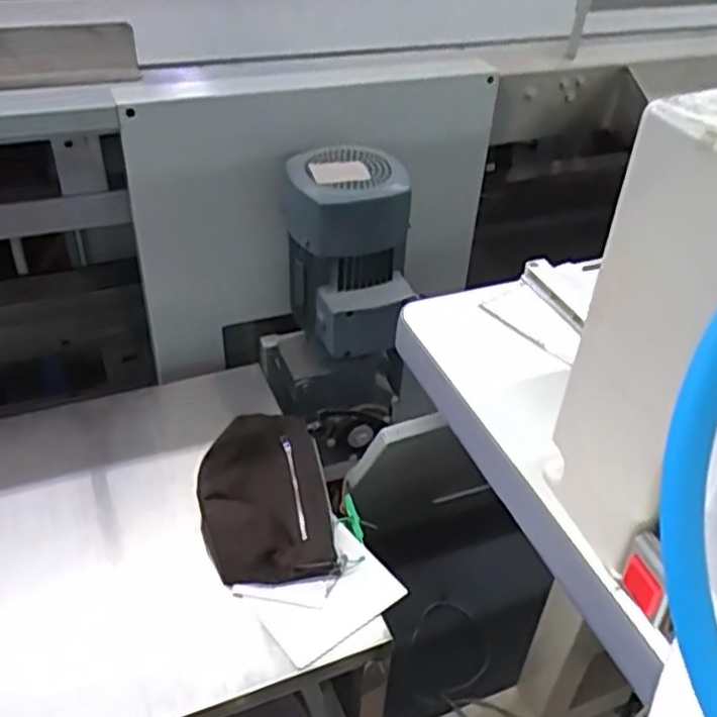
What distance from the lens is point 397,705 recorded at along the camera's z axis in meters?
1.08

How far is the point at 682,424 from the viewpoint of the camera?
0.14 metres

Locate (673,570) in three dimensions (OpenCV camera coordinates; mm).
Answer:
(63, 42, 146)

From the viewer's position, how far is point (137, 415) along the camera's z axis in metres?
0.96

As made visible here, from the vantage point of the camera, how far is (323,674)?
2.300 ft

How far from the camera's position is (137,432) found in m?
0.96

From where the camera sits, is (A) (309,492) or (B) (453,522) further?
(B) (453,522)

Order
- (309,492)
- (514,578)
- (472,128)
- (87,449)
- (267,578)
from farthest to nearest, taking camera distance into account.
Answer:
(514,578) > (472,128) > (87,449) > (309,492) > (267,578)

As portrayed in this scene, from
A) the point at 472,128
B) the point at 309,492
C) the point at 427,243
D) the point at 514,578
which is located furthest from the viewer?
the point at 514,578

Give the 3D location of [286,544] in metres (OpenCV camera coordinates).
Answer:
(-0.075, 0.195, 0.766)

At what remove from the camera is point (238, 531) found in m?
0.78

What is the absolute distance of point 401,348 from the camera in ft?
2.50

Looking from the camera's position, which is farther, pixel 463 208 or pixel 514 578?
pixel 514 578

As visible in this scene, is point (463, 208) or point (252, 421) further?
point (463, 208)

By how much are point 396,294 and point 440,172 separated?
241mm

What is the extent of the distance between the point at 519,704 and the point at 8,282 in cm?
119.8

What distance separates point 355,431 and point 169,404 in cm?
28.6

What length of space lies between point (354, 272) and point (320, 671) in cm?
45.6

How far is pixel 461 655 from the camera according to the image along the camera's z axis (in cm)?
120.9

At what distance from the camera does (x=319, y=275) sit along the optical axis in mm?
945

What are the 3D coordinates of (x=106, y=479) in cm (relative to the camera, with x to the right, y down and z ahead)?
(-30.3, 14.5, 88.1)

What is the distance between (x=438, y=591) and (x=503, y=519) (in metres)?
0.18

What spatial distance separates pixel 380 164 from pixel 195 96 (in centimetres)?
24.5
